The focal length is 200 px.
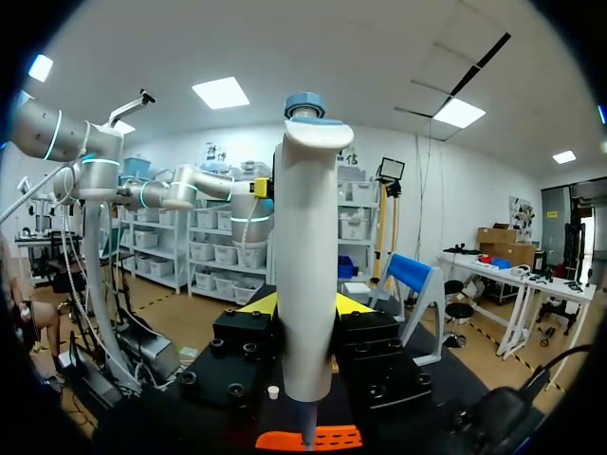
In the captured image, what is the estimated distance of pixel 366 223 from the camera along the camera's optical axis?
2577 mm

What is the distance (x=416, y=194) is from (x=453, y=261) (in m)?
1.144

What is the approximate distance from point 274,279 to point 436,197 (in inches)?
103.72

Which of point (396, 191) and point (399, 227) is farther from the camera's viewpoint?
point (399, 227)

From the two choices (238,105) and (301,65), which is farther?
(238,105)

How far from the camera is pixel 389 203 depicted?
2.636 metres

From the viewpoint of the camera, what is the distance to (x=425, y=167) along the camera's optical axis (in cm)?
265.3

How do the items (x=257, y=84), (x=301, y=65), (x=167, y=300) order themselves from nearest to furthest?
(x=301, y=65)
(x=257, y=84)
(x=167, y=300)

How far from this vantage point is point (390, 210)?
2.632 metres

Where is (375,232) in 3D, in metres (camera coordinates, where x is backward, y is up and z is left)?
(-2.482, -0.145, -0.869)

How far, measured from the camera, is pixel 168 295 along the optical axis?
84.09 inches

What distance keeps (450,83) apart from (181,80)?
9.791 ft

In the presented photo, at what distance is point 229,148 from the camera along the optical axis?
2846mm

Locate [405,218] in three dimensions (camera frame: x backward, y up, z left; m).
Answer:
(-2.652, 0.043, -1.412)

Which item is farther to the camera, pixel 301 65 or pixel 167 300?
pixel 167 300

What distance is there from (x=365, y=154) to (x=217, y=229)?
2268 millimetres

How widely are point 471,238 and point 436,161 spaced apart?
57.36 inches

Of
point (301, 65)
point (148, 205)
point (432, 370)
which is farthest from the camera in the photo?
point (301, 65)

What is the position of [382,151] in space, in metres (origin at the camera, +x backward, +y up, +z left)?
(-2.700, 1.044, -1.113)

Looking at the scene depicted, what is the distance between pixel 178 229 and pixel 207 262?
670 mm

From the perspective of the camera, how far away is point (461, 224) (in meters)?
2.594

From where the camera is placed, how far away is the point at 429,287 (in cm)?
36.1

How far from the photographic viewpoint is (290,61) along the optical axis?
4.864 feet
